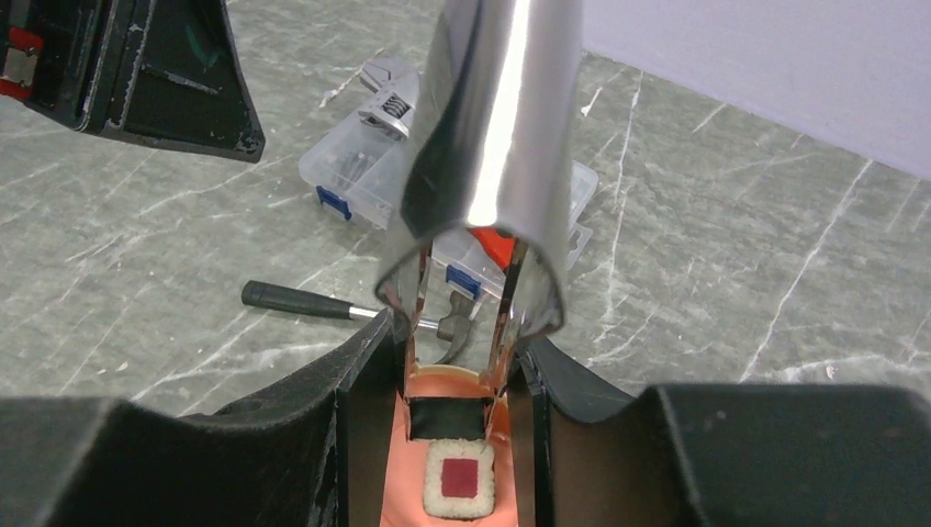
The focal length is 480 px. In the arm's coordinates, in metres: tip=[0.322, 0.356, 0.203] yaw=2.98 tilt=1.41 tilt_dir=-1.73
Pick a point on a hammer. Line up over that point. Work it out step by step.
Hammer: at (272, 296)
Where the gripper would land: (454, 440)
Offset right in the image: about -0.134 m
Offset up in the image: about 0.093 m
Image right, in the arm's axes = (cos(yaw), sin(yaw)) = (cos(2.98), sin(2.98)) = (-0.987, 0.161)
Image up, in the arm's axes = (-sin(yaw), cos(yaw)) = (-0.161, -0.987)
Move = offset right * image right + offset up * image up = -0.134 * (-0.987, 0.161) + 0.093 * (-0.161, -0.987) = (0.117, -0.113) m
New position = tip + move = (0.322, 0.356) + (0.117, -0.113) = (0.439, 0.243) m
Distance to move = sqrt(0.117^2 + (-0.113)^2) = 0.163 m
Lined up before moving (within 0.02 m)? 0.163 >= 0.02, so no
